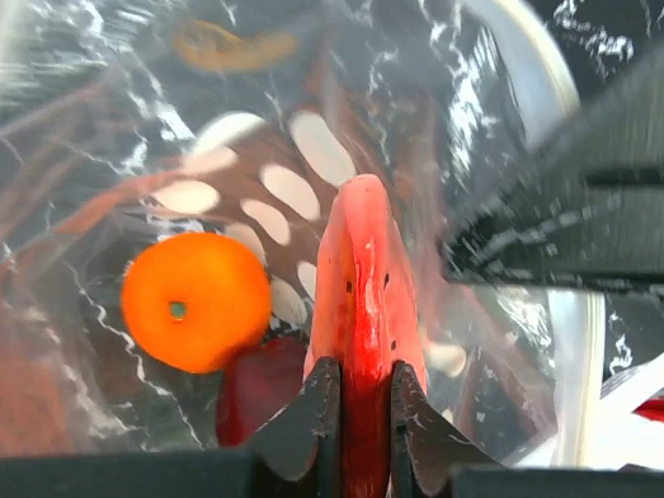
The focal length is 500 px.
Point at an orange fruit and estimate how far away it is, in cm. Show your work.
Pixel: (196, 292)
Edges: (157, 244), (233, 352)
Size in the image = √((233 − 157)² + (352 − 244)²) = 132 px
Real size ≈ 6.6 cm
Depth = focal length × real size ÷ size in the image = 500 × 6.6 ÷ 132 = 25.0 cm
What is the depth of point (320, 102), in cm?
32.3
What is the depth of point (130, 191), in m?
0.30
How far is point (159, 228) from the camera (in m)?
0.30
